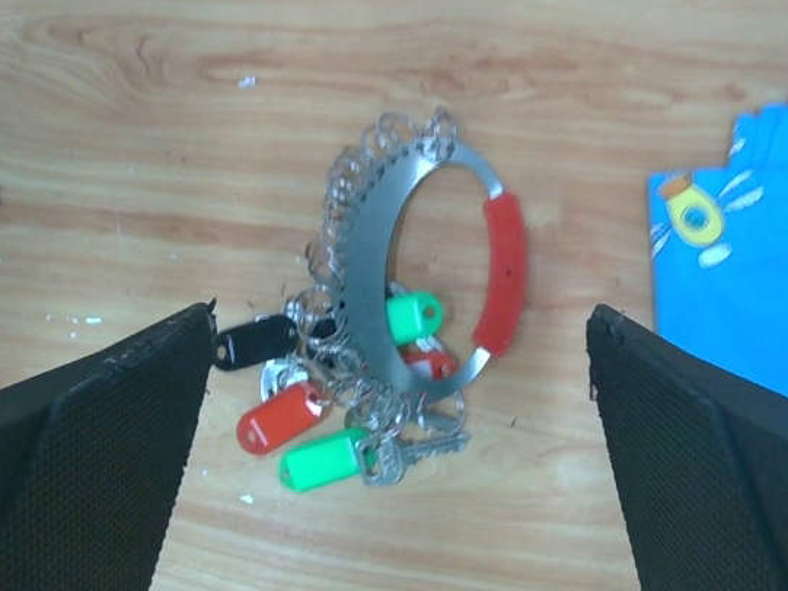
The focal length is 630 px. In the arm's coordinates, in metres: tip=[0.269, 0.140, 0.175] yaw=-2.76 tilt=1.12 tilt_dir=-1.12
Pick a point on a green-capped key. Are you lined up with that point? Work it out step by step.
Green-capped key: pixel (414, 310)
Where the gripper would land if it went straight down: (457, 359)
Error right in the image ~ -0.019 m
Error up in the image ~ 0.022 m
Image right, in the arm's axes = (cos(yaw), sin(yaw)) = (cos(-2.76), sin(-2.76)) = (-0.928, -0.372)
Image up, in the arm's axes = (-sin(yaw), cos(yaw)) = (0.372, -0.928)
Move = error right * image right + error up * image up = -0.019 * (-0.928, -0.372) + 0.022 * (0.372, -0.928) = (0.026, -0.013) m
Target = tip + move = (0.269, 0.140) + (0.026, -0.013) = (0.295, 0.127) m
Length of the move = sqrt(0.026**2 + (-0.013)**2) = 0.029 m
Lined up (within 0.02 m)? 0.029 >= 0.02, so no
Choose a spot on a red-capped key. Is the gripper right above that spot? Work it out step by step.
Red-capped key: pixel (286, 415)
Where the gripper would land if it went straight down: (457, 359)
Error right in the image ~ -0.082 m
Error up in the image ~ -0.026 m
Image right, in the arm's axes = (cos(yaw), sin(yaw)) = (cos(-2.76), sin(-2.76)) = (-0.928, -0.372)
Image up, in the arm's axes = (-sin(yaw), cos(yaw)) = (0.372, -0.928)
Move = error right * image right + error up * image up = -0.082 * (-0.928, -0.372) + (-0.026) * (0.372, -0.928) = (0.066, 0.055) m
Target = tip + move = (0.269, 0.140) + (0.066, 0.055) = (0.335, 0.195) m
Length of the move = sqrt(0.066**2 + 0.055**2) = 0.086 m
Lined up (within 0.02 m)? 0.086 >= 0.02, so no
